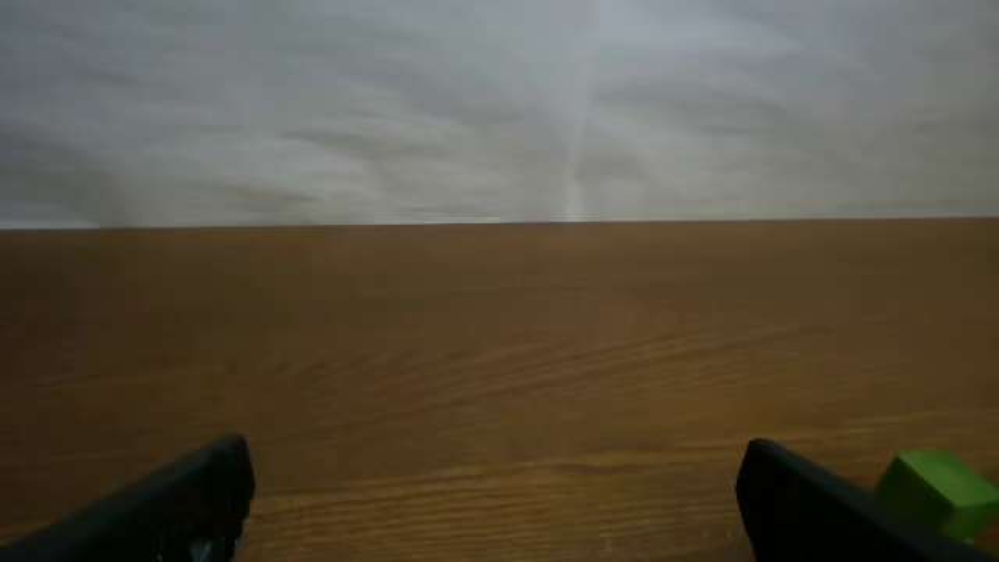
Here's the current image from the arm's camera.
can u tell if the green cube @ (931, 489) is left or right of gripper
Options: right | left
right
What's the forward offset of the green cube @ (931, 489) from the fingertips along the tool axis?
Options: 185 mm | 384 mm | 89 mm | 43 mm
89 mm
